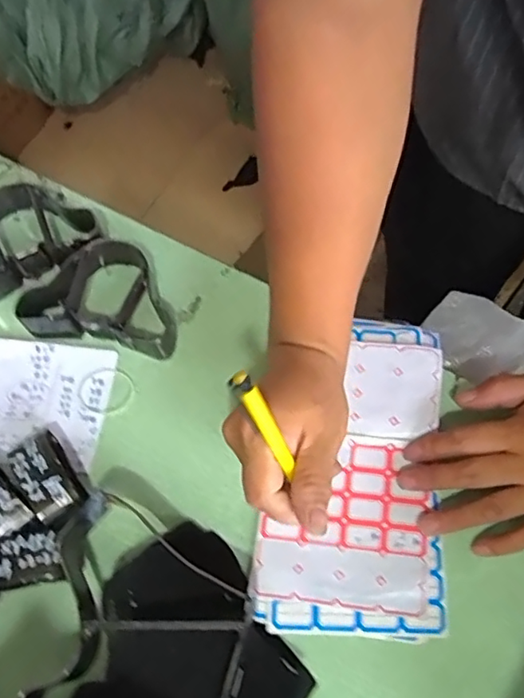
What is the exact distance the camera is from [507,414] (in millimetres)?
395

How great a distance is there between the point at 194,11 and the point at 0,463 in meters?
1.447

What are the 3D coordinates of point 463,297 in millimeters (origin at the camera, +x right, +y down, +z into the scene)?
(176, -40, 515)

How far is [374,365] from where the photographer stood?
0.437 m

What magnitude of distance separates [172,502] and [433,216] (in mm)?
524

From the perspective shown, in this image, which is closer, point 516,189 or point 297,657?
point 297,657

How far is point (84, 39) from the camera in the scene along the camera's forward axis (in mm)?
1351

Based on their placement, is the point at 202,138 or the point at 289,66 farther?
the point at 202,138

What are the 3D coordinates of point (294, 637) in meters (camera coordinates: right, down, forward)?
(0.022, 0.194, 0.359)

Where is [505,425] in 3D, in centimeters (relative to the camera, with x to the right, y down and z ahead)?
(16.0, 5.2, 37.3)

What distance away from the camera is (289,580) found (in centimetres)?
36.9

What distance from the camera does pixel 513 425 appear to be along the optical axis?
37.3 cm

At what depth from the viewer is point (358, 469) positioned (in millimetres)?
406

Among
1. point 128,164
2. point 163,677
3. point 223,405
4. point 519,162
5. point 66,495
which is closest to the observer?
point 163,677

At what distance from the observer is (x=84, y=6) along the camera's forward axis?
1.331m

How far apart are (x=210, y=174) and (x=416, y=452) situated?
1285 millimetres

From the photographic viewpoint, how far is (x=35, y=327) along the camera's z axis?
18.71 inches

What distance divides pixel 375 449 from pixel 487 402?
0.083 meters

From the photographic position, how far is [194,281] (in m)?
0.501

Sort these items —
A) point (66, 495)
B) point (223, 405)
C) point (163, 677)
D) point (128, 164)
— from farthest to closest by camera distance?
point (128, 164) > point (223, 405) > point (66, 495) > point (163, 677)

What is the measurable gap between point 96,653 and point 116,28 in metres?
1.363

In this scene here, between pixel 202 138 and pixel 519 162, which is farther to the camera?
pixel 202 138

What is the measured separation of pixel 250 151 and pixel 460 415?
1.299m
